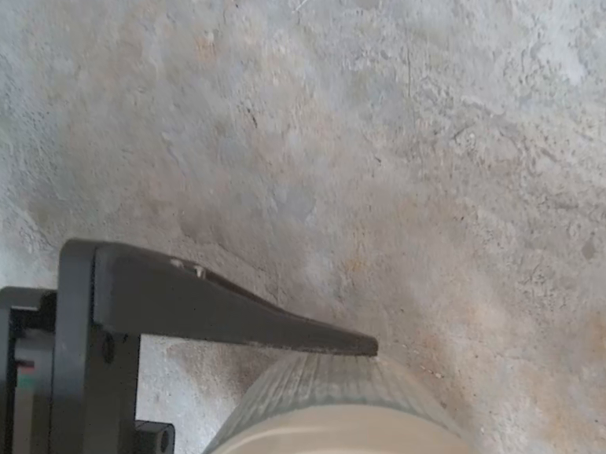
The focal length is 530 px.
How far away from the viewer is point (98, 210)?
290 mm

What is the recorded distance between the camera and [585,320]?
197 millimetres

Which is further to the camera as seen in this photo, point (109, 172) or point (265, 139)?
point (109, 172)

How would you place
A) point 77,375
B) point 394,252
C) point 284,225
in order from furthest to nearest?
point 284,225, point 394,252, point 77,375

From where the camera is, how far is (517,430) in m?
0.204

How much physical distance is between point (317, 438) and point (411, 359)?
0.148m

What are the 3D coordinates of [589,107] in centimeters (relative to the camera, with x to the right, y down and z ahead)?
(11.0, -4.2, 20.2)

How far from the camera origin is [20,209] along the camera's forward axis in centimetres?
31.2

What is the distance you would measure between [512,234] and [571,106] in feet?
0.164

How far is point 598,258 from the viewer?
0.645 feet

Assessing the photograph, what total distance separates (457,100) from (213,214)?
12.2cm

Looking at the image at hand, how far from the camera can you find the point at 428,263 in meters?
0.222

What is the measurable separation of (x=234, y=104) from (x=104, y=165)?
0.079m

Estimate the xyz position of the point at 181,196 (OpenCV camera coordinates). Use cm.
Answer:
(-5.9, -1.1, 27.1)

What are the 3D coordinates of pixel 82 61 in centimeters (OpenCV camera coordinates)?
(-11.1, -7.6, 29.6)

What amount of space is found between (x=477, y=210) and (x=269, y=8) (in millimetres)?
126

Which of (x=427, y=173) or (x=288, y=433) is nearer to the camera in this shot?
(x=288, y=433)

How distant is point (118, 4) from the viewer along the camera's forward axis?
288 millimetres

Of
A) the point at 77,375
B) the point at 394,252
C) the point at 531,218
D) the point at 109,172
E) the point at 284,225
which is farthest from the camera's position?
the point at 109,172

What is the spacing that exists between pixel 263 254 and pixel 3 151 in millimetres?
167

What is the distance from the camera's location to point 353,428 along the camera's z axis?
8.8 centimetres

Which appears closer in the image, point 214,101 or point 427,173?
point 427,173

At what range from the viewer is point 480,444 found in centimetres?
20.9
